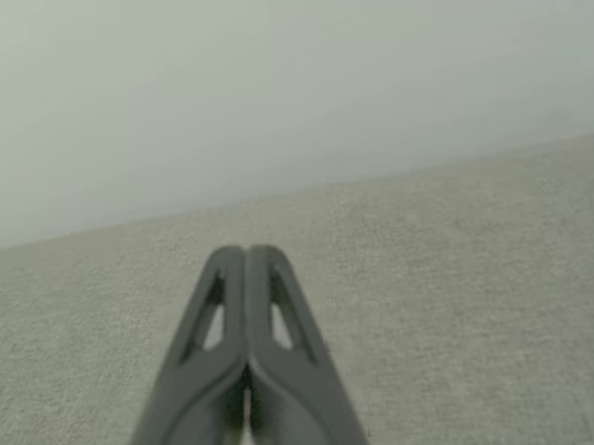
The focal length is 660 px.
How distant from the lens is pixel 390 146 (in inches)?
25.00

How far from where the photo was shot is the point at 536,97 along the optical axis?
23.78 inches

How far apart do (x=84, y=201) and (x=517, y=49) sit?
0.451 meters

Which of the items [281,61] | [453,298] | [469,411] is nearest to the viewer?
[469,411]

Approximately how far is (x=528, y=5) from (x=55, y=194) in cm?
49.4

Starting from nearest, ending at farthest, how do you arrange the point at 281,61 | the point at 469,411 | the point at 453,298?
the point at 469,411, the point at 453,298, the point at 281,61

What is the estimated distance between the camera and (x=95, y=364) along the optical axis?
0.332 metres

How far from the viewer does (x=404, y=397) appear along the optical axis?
0.864 feet

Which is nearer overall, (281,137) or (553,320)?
(553,320)

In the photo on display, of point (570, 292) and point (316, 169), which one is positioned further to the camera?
point (316, 169)

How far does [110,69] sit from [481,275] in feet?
1.414

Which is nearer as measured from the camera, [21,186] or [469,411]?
[469,411]

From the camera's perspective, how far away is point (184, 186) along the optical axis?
0.670 m

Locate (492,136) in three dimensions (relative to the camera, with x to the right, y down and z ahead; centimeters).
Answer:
(17.9, -8.0, 62.4)

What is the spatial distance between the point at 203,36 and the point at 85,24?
112 millimetres

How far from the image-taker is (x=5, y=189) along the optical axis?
0.692 metres

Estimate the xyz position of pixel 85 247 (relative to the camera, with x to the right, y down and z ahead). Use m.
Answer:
(-0.157, 0.018, 0.472)

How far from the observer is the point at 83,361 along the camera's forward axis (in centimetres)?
33.6

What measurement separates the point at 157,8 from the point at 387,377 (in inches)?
17.06

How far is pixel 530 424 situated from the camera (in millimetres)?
240

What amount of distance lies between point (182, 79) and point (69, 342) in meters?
0.329

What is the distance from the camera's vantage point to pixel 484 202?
384 millimetres

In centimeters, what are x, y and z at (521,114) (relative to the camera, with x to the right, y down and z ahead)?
(20.1, -9.8, 61.2)
